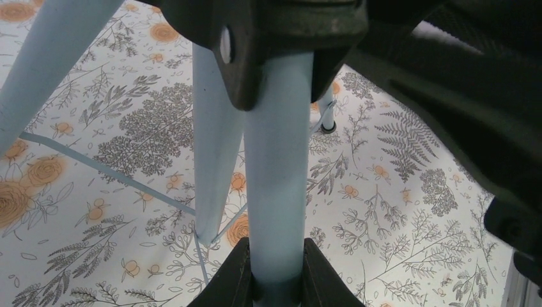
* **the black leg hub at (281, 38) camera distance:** 4.3 cm.
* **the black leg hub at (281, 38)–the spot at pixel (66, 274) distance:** 28.0 cm.
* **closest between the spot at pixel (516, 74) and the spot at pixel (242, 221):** The spot at pixel (516, 74).
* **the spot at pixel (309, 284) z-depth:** 6.1 cm.
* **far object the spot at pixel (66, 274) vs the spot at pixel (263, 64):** The spot at pixel (66, 274).
